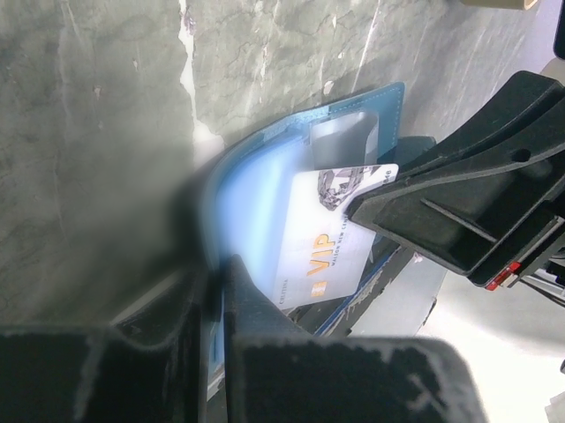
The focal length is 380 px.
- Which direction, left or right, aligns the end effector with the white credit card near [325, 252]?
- Right.
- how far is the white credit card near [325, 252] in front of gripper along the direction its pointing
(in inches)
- Around 1.0 in.
